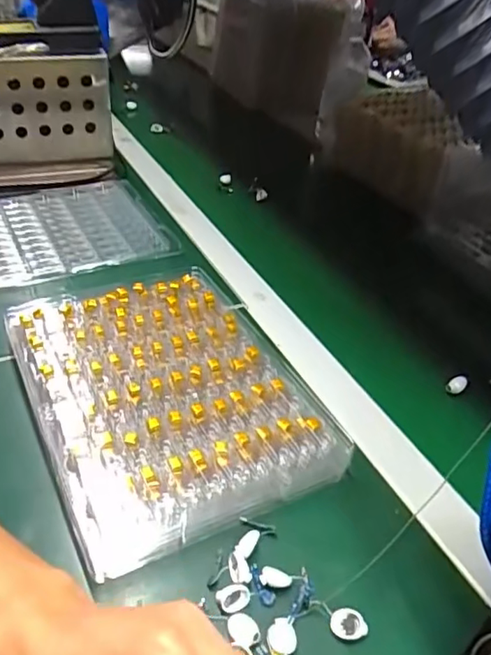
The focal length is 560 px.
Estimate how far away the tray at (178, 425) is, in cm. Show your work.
Edges: (76, 543), (351, 442)
Physical span: about 23.8 cm
Span in pixels = sqrt((351 - 76)^2 + (543 - 442)^2) = 293 px
Depth = focal length * physical span / span in pixels = 560 * 23.8 / 293 = 45.5 cm
